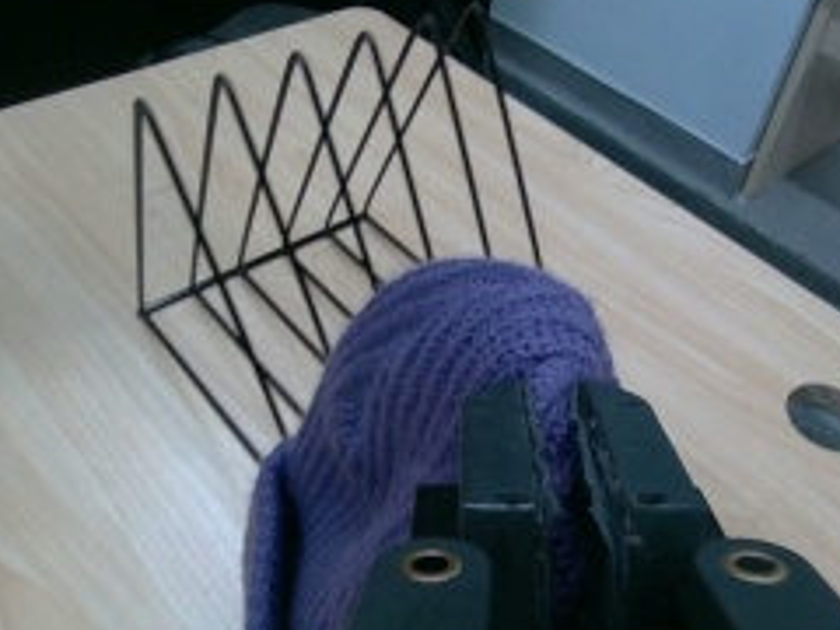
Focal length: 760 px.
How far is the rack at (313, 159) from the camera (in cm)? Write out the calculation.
Actual size ≈ 27.0 cm
Edges: (137, 295), (523, 182)
Apparent size = √((523 − 137)² + (295 − 182)²) = 402 px
Depth = focal length × actual size ÷ apparent size = 760 × 27.0 ÷ 402 = 51.0 cm
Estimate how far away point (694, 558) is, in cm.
7.2
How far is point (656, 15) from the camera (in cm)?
149.0
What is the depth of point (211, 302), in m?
0.45
